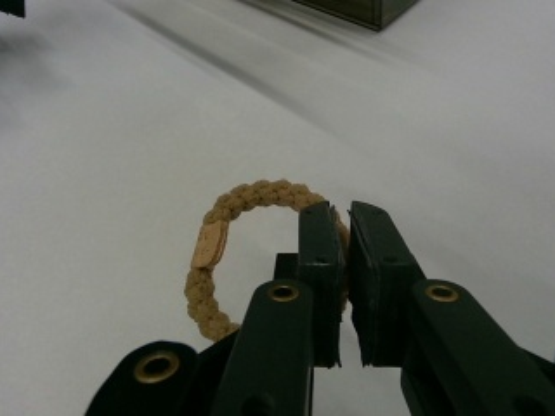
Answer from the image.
Which is closer to the camera if you compare the spot at pixel (x=49, y=240) and the spot at pixel (x=169, y=122)?
spot at pixel (x=49, y=240)
Estimate the distance that separates the spot at pixel (x=49, y=240) and the spot at pixel (x=169, y=122). Measure in centimetres. Roughly is fine. Digits only.
10
From the camera, how far is the spot at pixel (x=483, y=118), in centimetres? Roughly is fine. Digits only.
21
Estimate the real-world distance between the spot at pixel (x=75, y=212) and the spot at pixel (x=547, y=264). Measure in centimetres. Roughly is fine. Digits only.
25
What is the depth separation between the spot at pixel (x=283, y=248) and the spot at pixel (x=75, y=212), the farther of the two, in centimetres? Roughly is fine. Digits only.
4
Tell me the depth offset from the spot at pixel (x=547, y=264) to the spot at pixel (x=229, y=240). Measure in centimetres. Roughly is fine. Digits only.
4
how far is the spot at pixel (x=483, y=118) from the spot at pixel (x=283, y=248) in real life
Measure in centimetres. Roughly is fine. Digits only.
14
